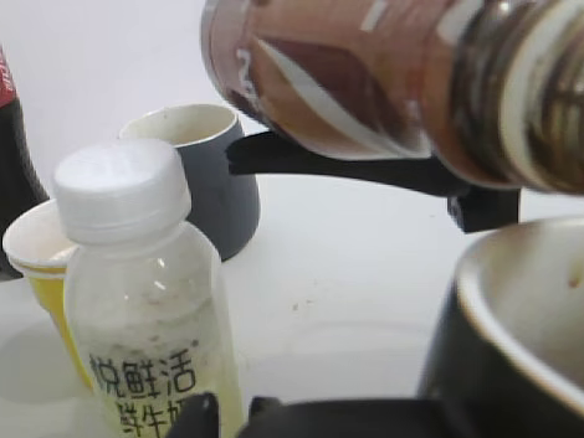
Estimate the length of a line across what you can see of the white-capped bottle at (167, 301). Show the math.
Physical size ~ 5.2 cm
Opposite edges: (68, 326), (224, 287)
Apparent size = sqrt((224 - 68)**2 + (326 - 287)**2) = 161 px
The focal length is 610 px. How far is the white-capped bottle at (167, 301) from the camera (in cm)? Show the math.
Distance = focal length * physical size / apparent size = 610 * 5.2 / 161 = 19.7 cm
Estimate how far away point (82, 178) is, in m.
0.178
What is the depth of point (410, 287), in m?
0.350
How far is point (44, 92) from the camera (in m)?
0.491
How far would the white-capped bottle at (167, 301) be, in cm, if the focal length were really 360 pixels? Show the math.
Distance = focal length * physical size / apparent size = 360 * 5.2 / 161 = 11.6 cm
